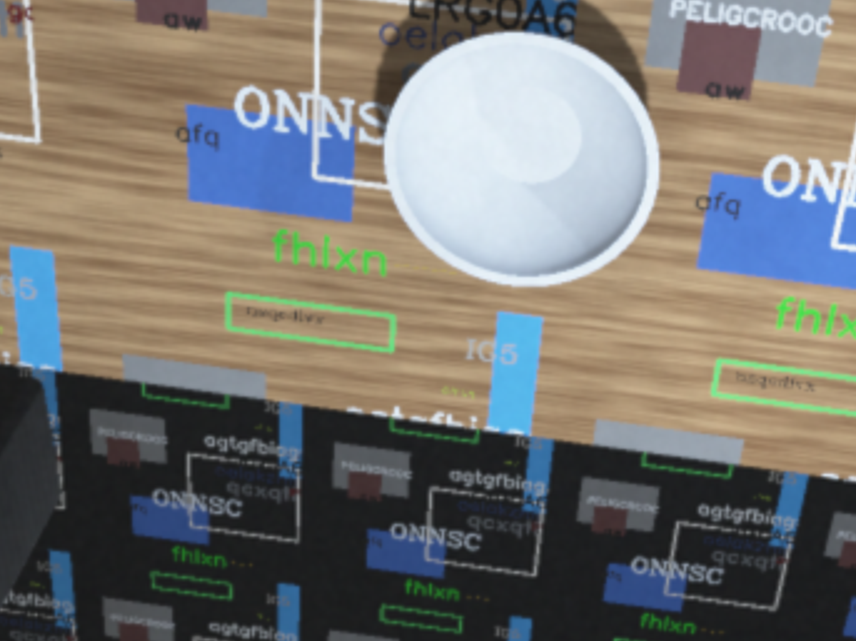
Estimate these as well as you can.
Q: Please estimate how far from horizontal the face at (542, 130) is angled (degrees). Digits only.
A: 0
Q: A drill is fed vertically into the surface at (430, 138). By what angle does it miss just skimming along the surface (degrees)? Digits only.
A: 47
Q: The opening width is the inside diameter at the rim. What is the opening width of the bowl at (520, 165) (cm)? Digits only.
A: 10.6
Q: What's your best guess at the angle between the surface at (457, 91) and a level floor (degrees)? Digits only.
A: 40
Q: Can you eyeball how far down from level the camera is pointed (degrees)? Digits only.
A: 58
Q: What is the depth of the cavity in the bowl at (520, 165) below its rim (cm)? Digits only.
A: 3.2
